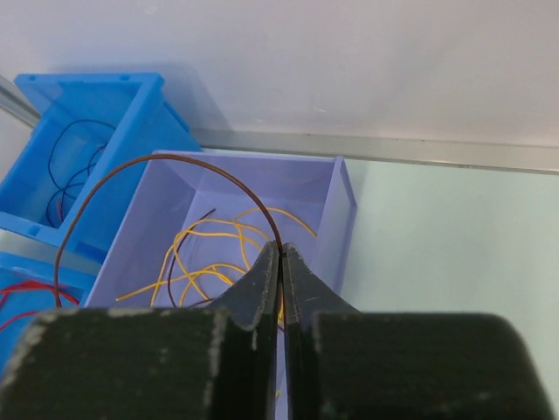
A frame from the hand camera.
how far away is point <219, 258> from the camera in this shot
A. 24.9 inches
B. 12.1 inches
B
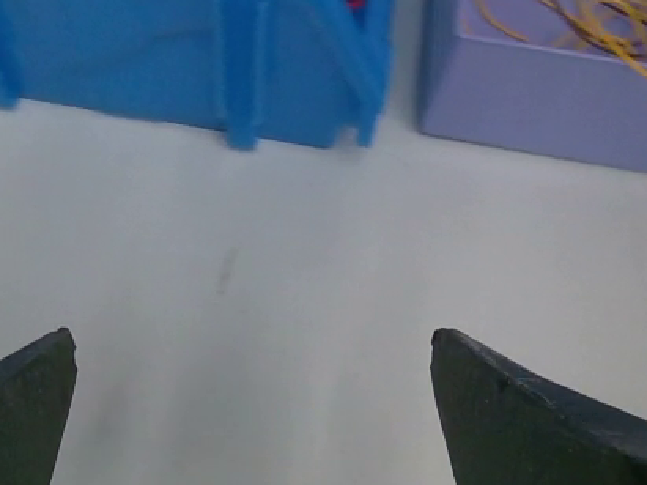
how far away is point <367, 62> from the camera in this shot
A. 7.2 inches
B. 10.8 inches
B
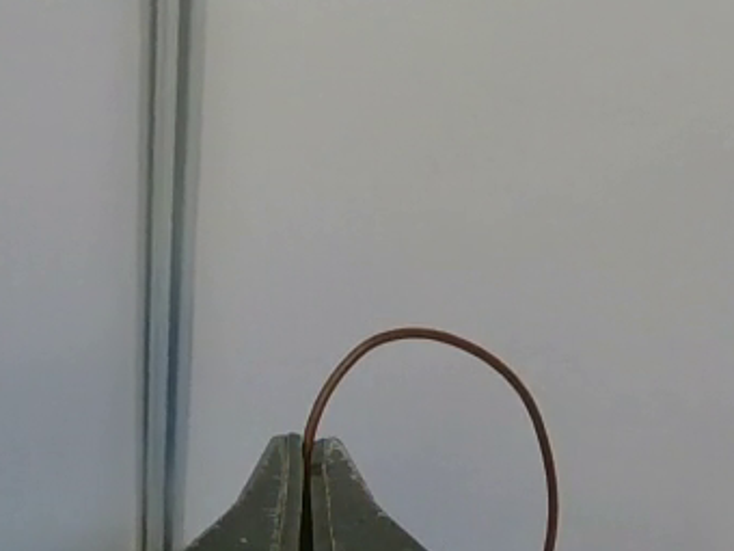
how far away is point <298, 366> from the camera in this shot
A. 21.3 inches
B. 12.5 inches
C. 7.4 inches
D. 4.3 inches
A
